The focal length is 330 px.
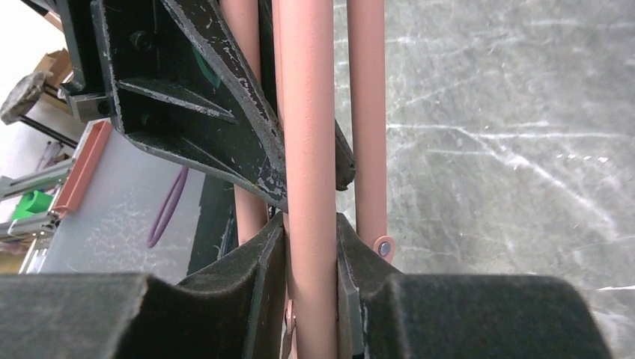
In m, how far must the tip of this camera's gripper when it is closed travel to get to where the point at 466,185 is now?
0.210

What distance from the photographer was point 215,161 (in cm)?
12.4

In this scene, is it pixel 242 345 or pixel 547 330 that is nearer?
pixel 547 330

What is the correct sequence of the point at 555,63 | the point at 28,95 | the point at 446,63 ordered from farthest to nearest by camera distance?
the point at 28,95 > the point at 446,63 > the point at 555,63

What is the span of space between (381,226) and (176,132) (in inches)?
3.60

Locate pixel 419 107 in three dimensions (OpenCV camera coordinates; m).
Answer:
(0.109, -0.080, 0.368)

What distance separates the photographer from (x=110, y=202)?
572mm

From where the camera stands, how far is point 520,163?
29.2 centimetres

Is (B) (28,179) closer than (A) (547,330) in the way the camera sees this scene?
No

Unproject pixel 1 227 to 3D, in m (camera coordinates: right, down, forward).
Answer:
(-0.678, 0.105, 0.677)

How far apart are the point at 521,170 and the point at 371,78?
0.781ft

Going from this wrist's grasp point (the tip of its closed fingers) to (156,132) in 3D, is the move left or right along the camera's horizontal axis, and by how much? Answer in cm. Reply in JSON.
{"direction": "left", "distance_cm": 6.3}

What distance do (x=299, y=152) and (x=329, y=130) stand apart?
0.010 m

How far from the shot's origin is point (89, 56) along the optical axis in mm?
122

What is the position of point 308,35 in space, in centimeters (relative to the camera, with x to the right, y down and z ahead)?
(-0.4, -3.6, 8.2)

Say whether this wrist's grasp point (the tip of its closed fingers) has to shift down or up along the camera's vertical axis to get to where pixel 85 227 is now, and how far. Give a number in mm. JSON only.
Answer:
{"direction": "down", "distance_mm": 70}

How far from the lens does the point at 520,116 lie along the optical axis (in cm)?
31.1

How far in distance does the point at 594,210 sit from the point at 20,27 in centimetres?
291.8

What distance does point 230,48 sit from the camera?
0.339 ft

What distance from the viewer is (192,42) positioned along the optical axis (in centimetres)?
10.0

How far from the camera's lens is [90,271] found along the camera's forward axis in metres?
0.509

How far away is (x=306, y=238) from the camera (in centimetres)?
9.2

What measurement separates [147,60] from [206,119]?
32 millimetres

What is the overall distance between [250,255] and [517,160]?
286mm

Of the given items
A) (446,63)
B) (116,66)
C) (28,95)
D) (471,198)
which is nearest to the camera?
(116,66)

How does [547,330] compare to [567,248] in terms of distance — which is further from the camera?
[567,248]

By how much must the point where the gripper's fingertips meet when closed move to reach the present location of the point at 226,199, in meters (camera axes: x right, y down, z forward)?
(-0.125, 0.010, 0.288)
